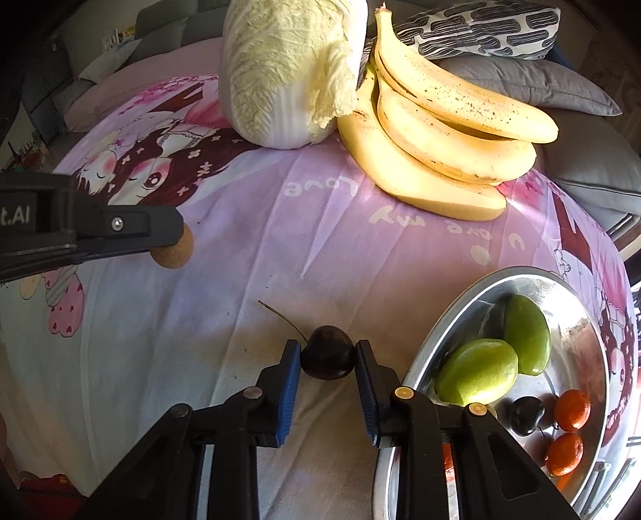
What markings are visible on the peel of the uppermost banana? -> Small brown speckles
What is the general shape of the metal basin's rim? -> Rounded, roughly oval
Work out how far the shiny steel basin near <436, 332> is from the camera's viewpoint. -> about 0.110 m
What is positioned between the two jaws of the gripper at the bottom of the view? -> A dark cherry with a stem
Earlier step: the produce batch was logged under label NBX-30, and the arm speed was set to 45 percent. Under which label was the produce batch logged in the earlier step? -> The produce batch was logged under label NBX-30.
